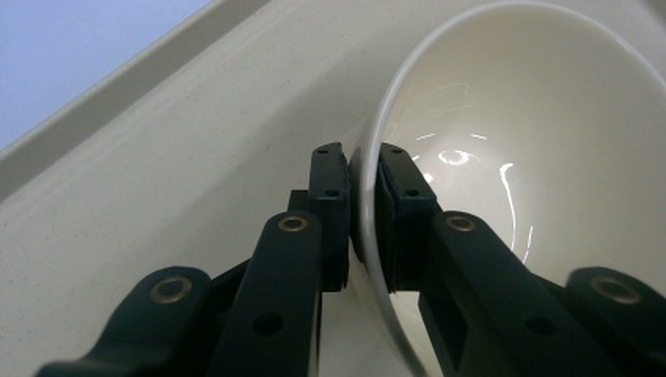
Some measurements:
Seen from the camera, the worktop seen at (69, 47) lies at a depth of 13.6 cm.
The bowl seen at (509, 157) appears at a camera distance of 13.6 cm.
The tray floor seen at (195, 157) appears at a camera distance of 13.7 cm.
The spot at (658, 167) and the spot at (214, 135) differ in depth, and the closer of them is the spot at (658, 167).
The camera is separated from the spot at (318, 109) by 15.2 cm.
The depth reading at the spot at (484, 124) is 13.2 cm.
